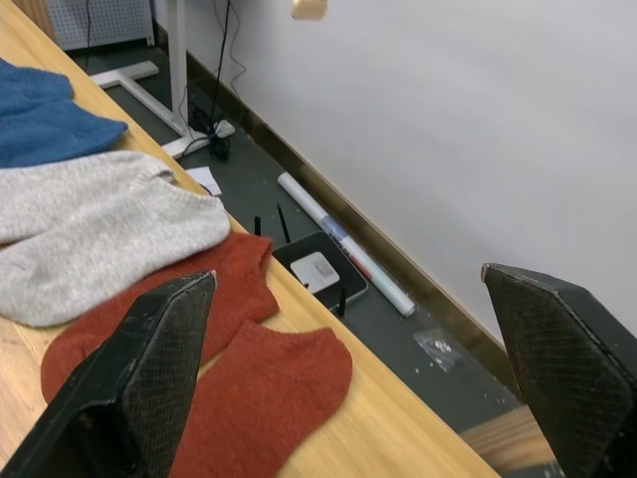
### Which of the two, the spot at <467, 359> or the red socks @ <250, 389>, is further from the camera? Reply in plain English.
The spot at <467, 359> is the more distant one.

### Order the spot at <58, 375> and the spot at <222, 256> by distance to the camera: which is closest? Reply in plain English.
The closer one is the spot at <58, 375>.

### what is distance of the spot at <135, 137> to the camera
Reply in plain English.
Somewhere near 0.402m.

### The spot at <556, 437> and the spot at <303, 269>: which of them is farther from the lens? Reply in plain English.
My answer is the spot at <303, 269>.

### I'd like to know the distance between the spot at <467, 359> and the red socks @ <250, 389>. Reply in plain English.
I'd say 0.930m.

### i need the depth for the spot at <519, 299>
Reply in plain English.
Somewhere near 0.088m.

